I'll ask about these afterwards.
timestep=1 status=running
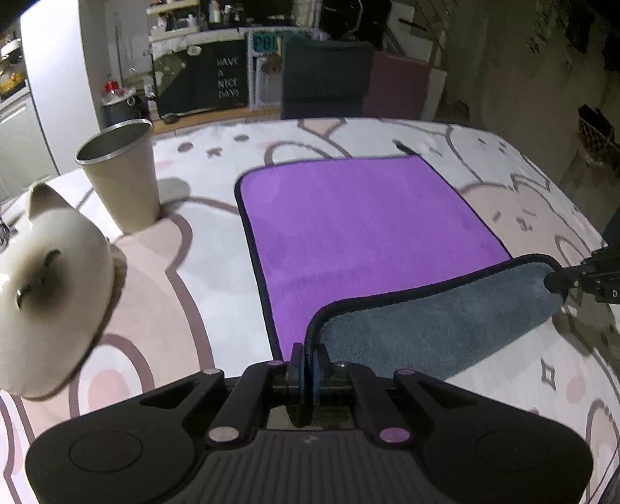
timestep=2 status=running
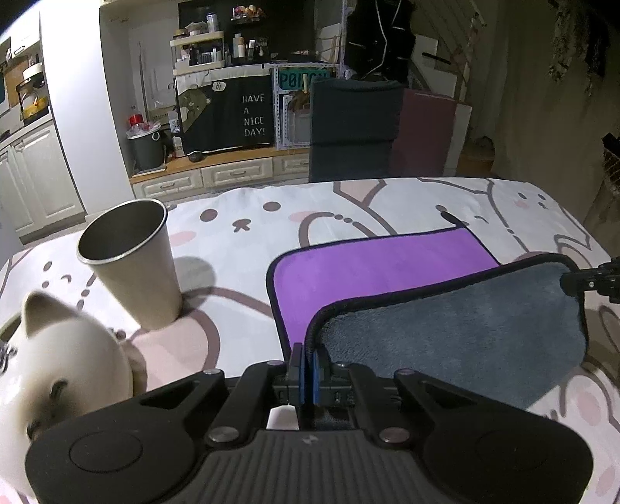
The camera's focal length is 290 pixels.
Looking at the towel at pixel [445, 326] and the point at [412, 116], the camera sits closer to the towel at pixel [445, 326].
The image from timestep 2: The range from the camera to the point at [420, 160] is 187 cm.
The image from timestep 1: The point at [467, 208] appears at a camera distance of 34 cm.
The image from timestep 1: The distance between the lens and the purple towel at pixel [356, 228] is 29 cm.
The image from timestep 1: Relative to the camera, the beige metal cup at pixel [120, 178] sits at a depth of 21 cm.
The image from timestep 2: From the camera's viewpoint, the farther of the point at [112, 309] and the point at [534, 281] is the point at [112, 309].
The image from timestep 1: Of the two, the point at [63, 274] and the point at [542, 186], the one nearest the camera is the point at [63, 274].
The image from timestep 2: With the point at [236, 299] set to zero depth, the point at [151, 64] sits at 113 cm.
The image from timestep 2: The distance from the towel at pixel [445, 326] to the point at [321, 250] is 17 cm.
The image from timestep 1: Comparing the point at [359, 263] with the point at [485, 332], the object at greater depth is the point at [359, 263].
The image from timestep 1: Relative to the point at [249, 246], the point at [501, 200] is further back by 11 cm.
